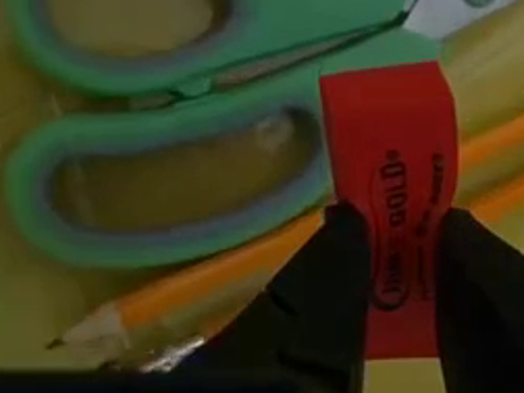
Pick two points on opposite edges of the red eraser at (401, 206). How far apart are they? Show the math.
Physical size ≈ 4.6 cm
Edge pixels: (383, 66), (422, 357)
Size in the image = √((422 - 383)² + (357 - 66)²) = 294 px
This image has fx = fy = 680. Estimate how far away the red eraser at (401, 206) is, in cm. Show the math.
Depth = focal length × physical size / size in the image = 680 × 4.6 / 294 = 10.6 cm
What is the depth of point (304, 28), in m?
0.150
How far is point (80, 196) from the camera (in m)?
0.139
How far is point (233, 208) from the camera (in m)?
0.150
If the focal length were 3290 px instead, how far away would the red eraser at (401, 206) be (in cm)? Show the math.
Depth = focal length × physical size / size in the image = 3290 × 4.6 / 294 = 51.5 cm
